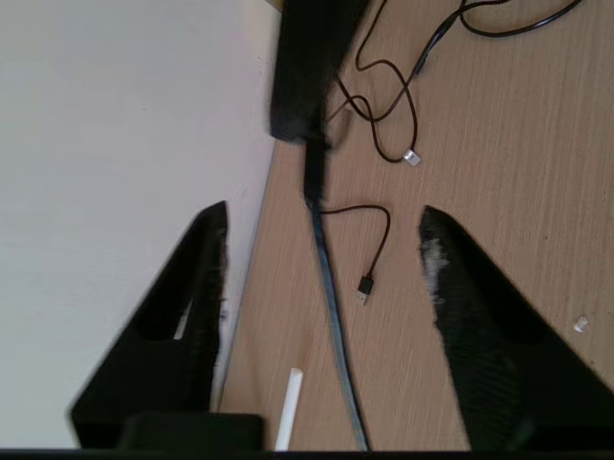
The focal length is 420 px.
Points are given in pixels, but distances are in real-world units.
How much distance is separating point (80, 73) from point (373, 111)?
317 mm

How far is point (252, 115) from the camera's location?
0.568 meters

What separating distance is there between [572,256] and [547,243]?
0.066 feet

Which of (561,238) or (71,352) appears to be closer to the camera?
(561,238)

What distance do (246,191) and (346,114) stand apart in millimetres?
166

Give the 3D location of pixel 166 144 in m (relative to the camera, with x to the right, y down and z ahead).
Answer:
(-0.164, -0.099, 0.478)

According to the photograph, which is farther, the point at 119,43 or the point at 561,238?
the point at 119,43

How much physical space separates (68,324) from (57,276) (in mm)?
51

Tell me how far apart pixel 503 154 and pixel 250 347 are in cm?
36.9

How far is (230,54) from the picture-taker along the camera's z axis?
0.538m

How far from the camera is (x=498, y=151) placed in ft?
1.268

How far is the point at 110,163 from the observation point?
43.4cm

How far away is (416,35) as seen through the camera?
1.561 feet

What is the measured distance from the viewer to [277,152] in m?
0.589

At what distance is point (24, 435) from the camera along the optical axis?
0.386 metres

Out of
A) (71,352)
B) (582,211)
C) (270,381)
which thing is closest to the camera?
(582,211)

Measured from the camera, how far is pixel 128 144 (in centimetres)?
44.7

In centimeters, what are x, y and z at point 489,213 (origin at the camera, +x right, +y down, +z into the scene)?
(16.2, -1.5, 37.9)

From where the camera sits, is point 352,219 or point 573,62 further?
point 352,219

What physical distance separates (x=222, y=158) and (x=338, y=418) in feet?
1.110

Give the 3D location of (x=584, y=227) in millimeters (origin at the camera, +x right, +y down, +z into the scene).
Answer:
(213, -2, 330)

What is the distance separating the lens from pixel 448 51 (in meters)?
0.445

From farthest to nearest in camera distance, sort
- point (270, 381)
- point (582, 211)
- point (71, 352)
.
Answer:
point (270, 381) > point (71, 352) > point (582, 211)
